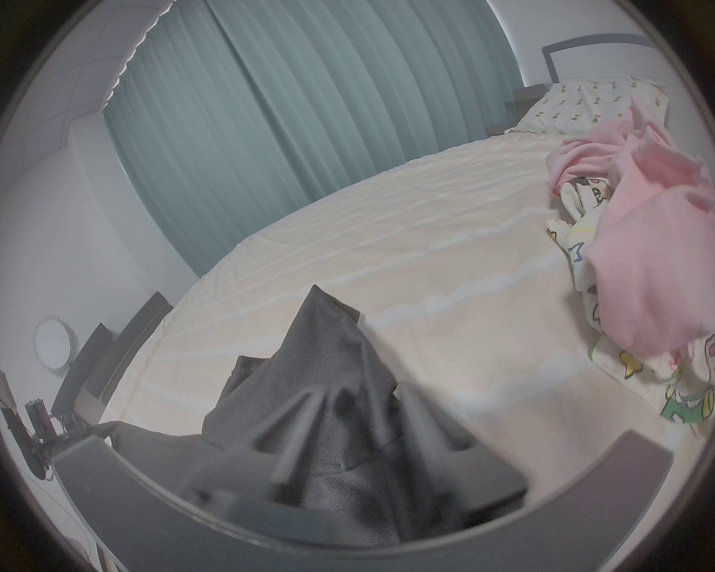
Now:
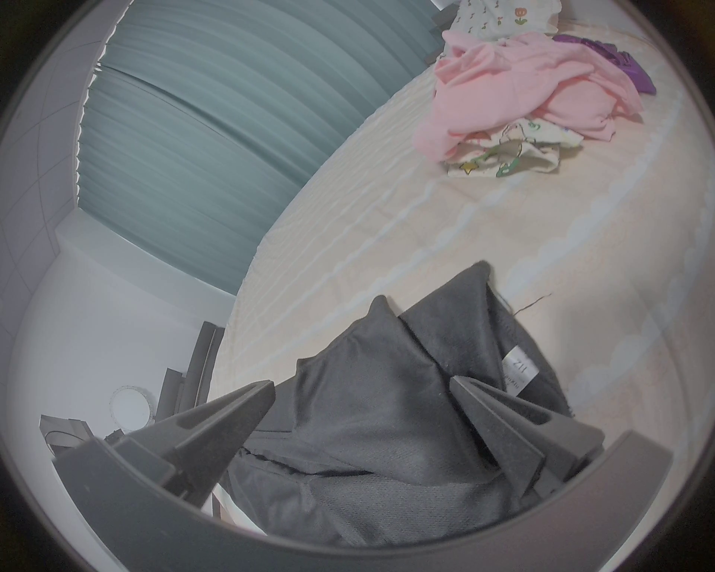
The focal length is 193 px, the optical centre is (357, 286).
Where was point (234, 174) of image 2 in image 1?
[250, 158]
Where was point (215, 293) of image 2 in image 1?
[181, 268]
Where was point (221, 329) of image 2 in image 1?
[169, 307]
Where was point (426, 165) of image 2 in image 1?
[536, 288]
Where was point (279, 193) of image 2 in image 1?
[286, 198]
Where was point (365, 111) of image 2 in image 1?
[408, 154]
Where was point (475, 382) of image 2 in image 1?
on the gripper
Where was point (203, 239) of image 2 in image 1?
[192, 208]
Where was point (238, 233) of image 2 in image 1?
[229, 219]
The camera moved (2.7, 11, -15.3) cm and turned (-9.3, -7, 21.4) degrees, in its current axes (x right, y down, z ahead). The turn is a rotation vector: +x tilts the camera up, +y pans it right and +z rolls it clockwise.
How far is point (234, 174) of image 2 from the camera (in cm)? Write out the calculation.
In image 1: (250, 158)
Lens distortion: too large to triangulate
Depth by eye ≈ 120.1 cm
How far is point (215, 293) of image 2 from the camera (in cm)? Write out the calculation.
In image 1: (181, 268)
Lens distortion: too large to triangulate
Depth by eye ≈ 207.4 cm
